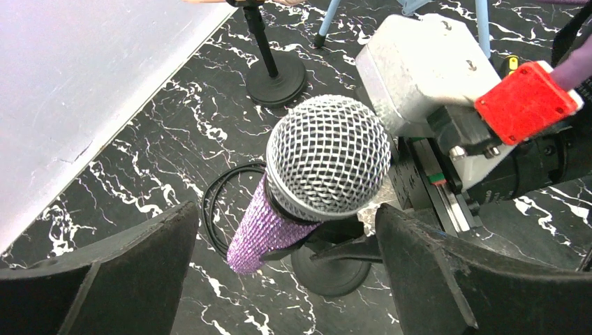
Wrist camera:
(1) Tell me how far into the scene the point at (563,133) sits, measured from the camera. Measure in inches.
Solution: Depth: 6.1in.
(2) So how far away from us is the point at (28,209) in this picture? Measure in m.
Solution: 0.548m, roughly.
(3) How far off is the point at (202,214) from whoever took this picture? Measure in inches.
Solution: Estimated at 18.7in.
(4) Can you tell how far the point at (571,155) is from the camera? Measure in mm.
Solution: Estimated at 159mm.
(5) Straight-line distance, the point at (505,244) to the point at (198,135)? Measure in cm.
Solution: My estimate is 49.3cm.
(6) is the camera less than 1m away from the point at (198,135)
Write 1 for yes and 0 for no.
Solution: 1
